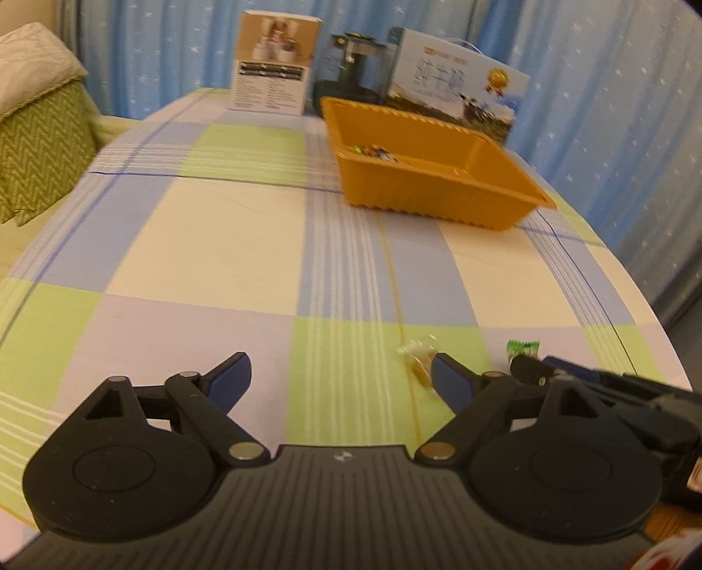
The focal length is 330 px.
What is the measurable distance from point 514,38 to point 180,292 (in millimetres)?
857

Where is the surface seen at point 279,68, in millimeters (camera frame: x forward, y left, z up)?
(467, 107, 355)

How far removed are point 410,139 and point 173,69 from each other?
0.909m

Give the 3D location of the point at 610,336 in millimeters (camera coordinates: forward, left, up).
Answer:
(280, -312, -69)

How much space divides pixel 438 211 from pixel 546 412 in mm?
301

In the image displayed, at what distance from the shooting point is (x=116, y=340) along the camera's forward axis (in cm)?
17.4

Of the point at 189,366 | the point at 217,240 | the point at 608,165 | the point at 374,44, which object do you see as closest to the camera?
the point at 189,366

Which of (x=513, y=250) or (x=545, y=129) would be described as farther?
(x=545, y=129)

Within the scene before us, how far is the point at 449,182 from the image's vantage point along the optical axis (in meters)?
0.303

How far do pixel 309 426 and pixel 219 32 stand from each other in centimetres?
102.9

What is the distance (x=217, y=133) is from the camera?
0.415 meters

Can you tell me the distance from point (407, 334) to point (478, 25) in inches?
29.21

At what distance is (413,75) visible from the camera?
0.490 m

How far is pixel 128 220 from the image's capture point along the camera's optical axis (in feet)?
0.834

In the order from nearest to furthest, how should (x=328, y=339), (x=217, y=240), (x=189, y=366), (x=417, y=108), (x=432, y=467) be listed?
(x=432, y=467)
(x=189, y=366)
(x=328, y=339)
(x=217, y=240)
(x=417, y=108)

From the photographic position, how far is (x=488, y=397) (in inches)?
3.12

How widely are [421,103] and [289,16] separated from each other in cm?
28.3

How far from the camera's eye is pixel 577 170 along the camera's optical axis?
0.731 metres

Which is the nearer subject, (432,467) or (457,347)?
(432,467)

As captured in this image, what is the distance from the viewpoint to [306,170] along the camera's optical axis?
376 mm

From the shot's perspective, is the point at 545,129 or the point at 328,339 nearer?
the point at 328,339

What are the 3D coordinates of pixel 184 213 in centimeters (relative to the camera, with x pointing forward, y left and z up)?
(27.7, 14.7, 5.9)

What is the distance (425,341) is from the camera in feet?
0.761
